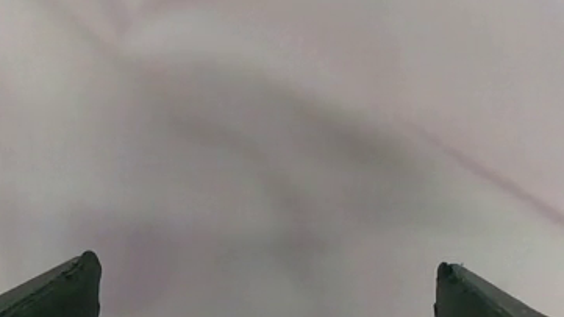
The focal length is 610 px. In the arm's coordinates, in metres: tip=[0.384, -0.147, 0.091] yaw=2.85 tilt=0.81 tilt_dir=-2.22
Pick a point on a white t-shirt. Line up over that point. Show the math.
White t-shirt: pixel (280, 64)
Spot straight below the gripper: (201, 220)
Offset right in the image: about 0.029 m
Offset up in the image: about 0.056 m
Image right, in the arm's axes = (cos(yaw), sin(yaw)) = (cos(2.85), sin(2.85)) = (-0.958, 0.287)
Image up, in the arm's axes = (-sin(yaw), cos(yaw)) = (-0.287, -0.958)
Move = offset right * image right + offset up * image up = 0.029 * (-0.958, 0.287) + 0.056 * (-0.287, -0.958) = (-0.044, -0.045) m
Goal = tip + move = (0.384, -0.147) + (-0.044, -0.045) = (0.340, -0.192) m
Length of the move = sqrt((-0.044)^2 + (-0.045)^2) = 0.063 m
Already lined up (within 0.02 m)? 0.063 >= 0.02, so no
